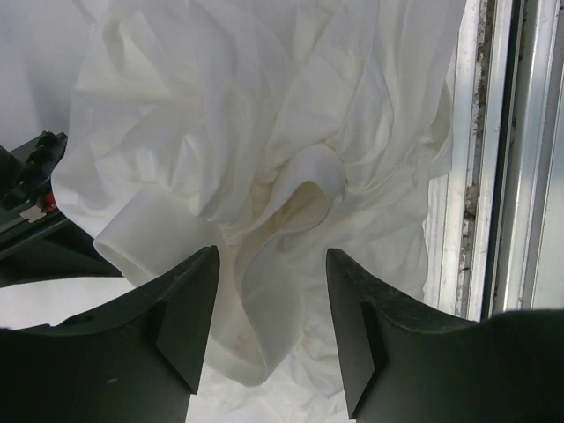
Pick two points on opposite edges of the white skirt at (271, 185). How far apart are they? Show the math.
Physical size: about 18.4 cm
Edge pixels: (58, 166), (427, 200)
Apparent size = sqrt((427 - 58)^2 + (200 - 166)^2) = 371 px
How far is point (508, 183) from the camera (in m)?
0.229
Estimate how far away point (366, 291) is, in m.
0.094
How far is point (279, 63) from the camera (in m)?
0.143
